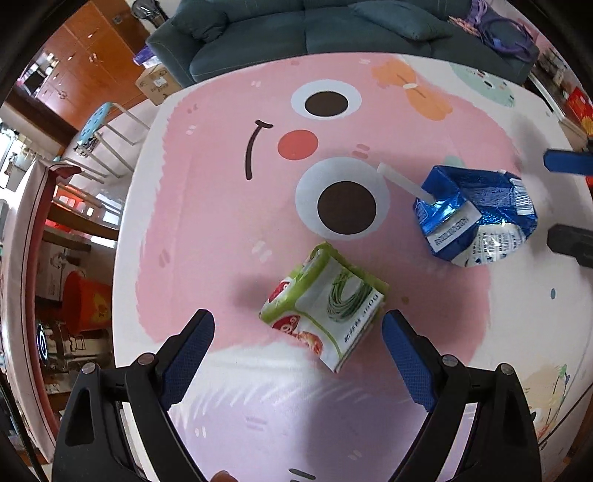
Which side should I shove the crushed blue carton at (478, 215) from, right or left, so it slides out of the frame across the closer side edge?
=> Left
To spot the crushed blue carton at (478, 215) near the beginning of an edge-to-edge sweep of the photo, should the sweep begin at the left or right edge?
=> Right
